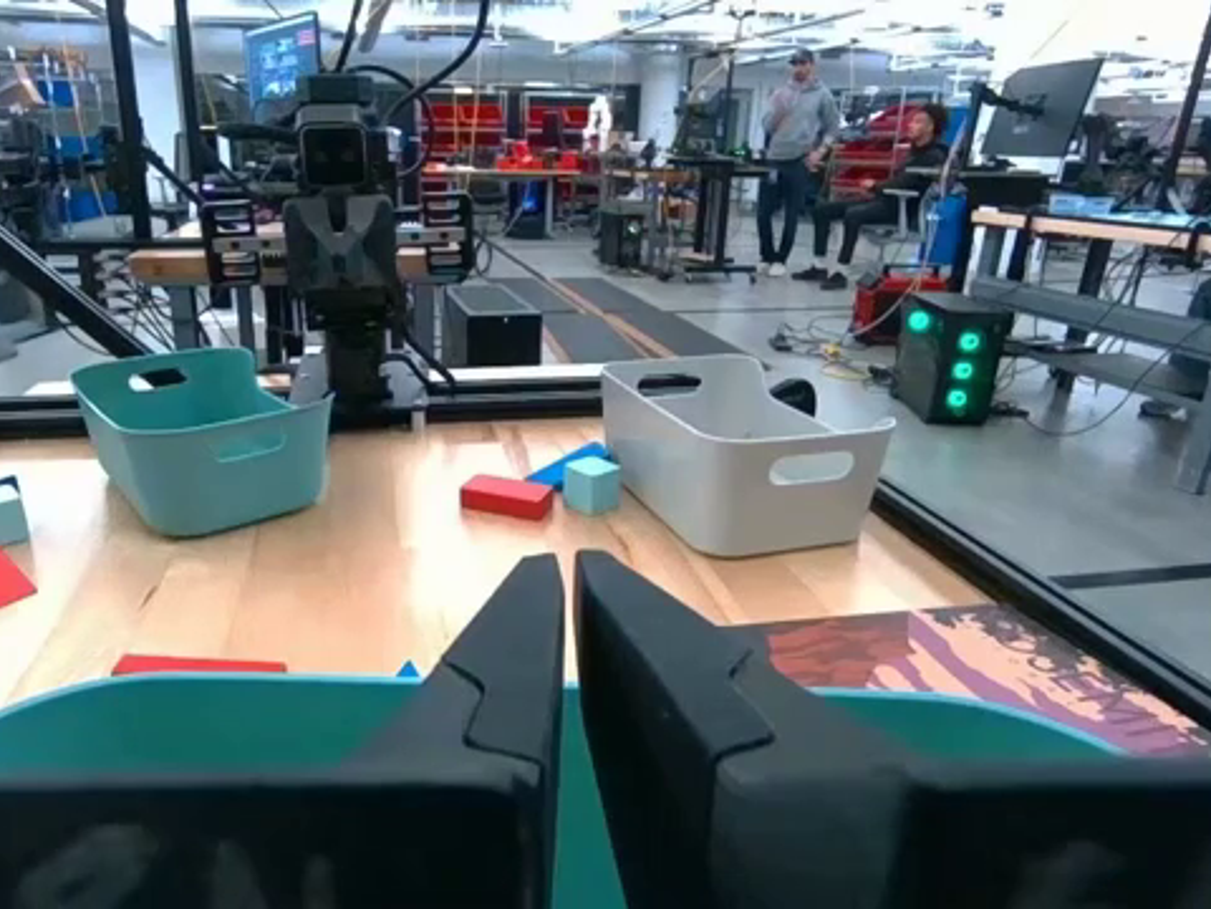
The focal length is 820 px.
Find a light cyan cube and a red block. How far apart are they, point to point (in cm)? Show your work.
Light cyan cube: pixel (589, 475), depth ≈ 56.4 cm
Red block: pixel (493, 493), depth ≈ 57.3 cm
Gap across the image ≈ 6.7 cm
Depth gap = 57.3 - 56.4 = 0.9 cm
Total distance = √(gap across the image² + depth gap²) = √(6.7² + 0.9²) = 6.8 cm
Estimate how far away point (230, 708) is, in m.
0.21
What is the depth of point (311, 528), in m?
0.55
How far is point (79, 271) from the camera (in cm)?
188.6
